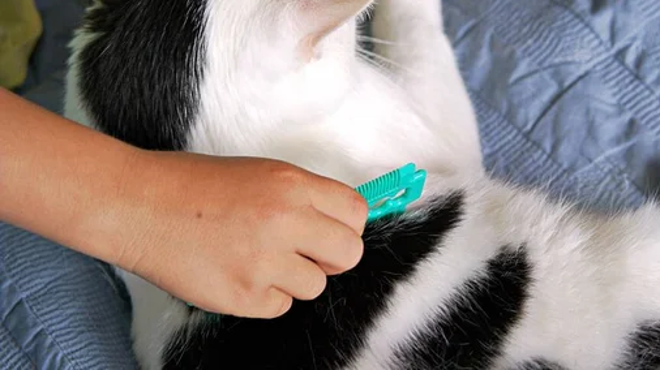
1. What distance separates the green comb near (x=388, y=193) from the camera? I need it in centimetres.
approx. 46 centimetres
